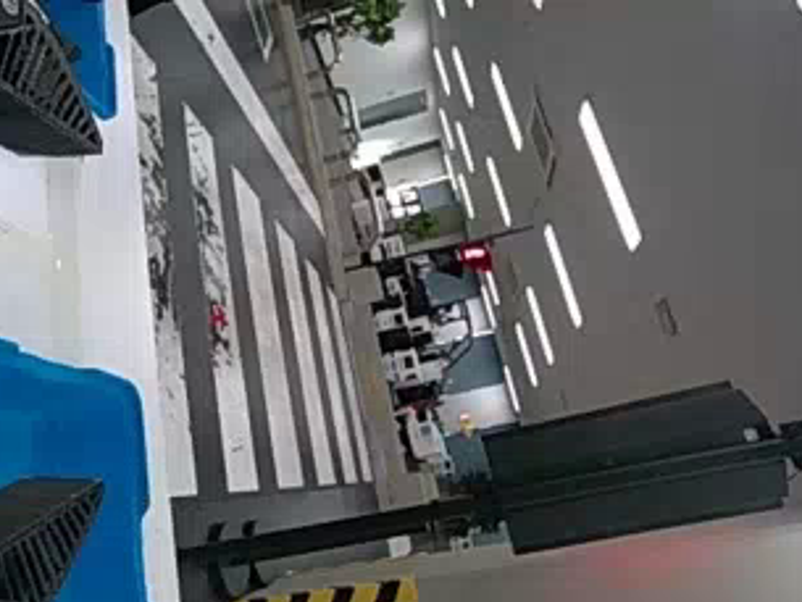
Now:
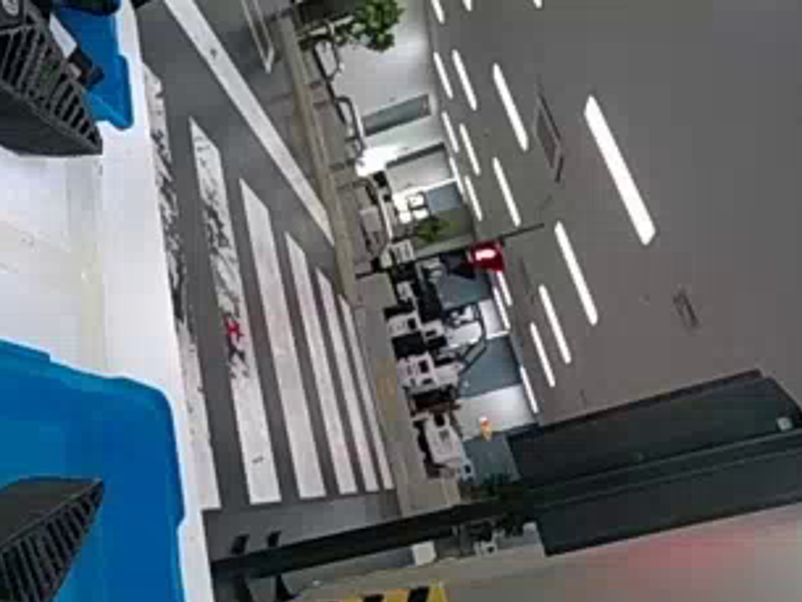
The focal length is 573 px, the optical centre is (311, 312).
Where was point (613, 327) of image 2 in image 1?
[597, 331]
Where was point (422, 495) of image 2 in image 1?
[400, 489]
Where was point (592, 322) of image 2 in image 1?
[576, 324]
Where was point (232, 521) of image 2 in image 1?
[208, 509]
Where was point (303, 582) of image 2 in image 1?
[277, 571]
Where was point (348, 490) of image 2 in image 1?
[327, 481]
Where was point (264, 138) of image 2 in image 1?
[258, 126]
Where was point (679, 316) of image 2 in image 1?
[660, 324]
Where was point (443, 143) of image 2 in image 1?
[438, 139]
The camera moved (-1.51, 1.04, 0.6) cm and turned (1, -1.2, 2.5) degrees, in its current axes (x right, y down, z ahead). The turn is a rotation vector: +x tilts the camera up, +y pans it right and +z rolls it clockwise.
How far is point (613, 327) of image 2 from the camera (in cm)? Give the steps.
Match in image 1: (597, 331)
Lens distortion: small
Without the rotation = (597, 331) rotated by (-1, 1.2, -2.5) degrees = (613, 328)
Disparity in y = 328 - 327 = 1 px, too small to triangulate
Depth ~ 579.9 cm
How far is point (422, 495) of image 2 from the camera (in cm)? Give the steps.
Match in image 1: (400, 489)
Lens distortion: small
Without the rotation = (400, 489) rotated by (-1, 1.2, -2.5) degrees = (421, 496)
Disparity in x = 421 - 422 = -1 px, too small to triangulate
Depth ~ 676.2 cm
